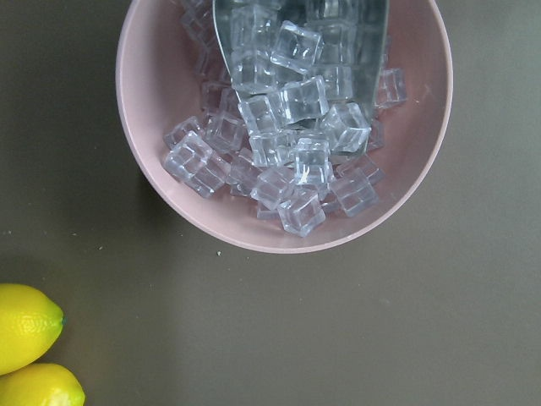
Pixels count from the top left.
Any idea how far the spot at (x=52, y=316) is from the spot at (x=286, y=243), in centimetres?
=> They're about 19.7 centimetres apart.
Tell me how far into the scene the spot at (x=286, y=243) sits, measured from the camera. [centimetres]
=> The camera is 25.6 centimetres from the spot at (x=286, y=243).
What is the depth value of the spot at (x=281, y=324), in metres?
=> The camera is 0.357 metres from the spot at (x=281, y=324).
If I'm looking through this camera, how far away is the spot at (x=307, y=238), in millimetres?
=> It's about 259 millimetres away.
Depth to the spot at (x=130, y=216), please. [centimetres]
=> Close to 33.1 centimetres.
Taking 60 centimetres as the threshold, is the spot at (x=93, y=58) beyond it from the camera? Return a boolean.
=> False
